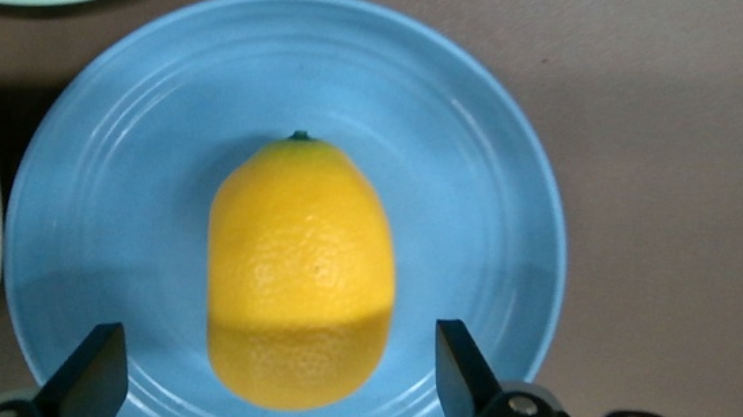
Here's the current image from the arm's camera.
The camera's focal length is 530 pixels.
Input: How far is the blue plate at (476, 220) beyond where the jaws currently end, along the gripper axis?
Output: About 3.6 cm, forward only.
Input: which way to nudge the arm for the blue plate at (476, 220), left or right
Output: Right, no doubt.
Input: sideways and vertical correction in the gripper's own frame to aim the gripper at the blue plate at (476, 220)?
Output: Go 7.1 cm to the right and 2.5 cm up.
